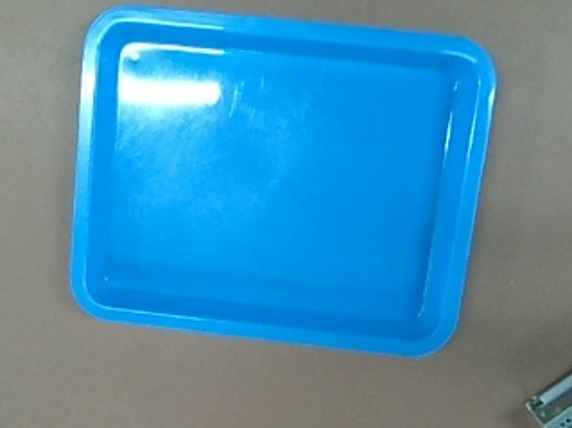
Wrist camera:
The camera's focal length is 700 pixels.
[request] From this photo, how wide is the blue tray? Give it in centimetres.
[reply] About 33.1 cm
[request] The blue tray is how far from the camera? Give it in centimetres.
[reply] About 60.4 cm
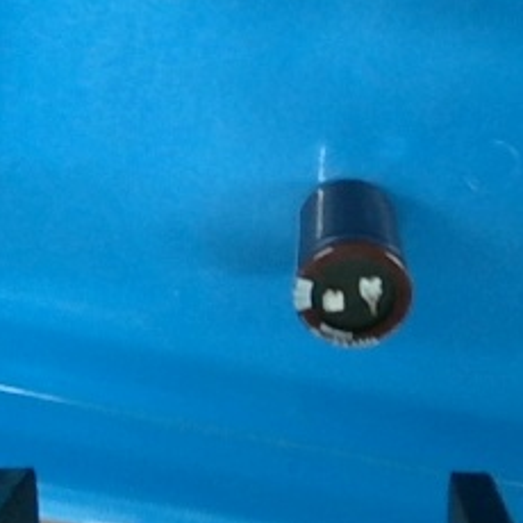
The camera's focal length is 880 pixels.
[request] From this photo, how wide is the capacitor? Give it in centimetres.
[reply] About 2.6 cm
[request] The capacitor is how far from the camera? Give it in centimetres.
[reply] About 22.2 cm
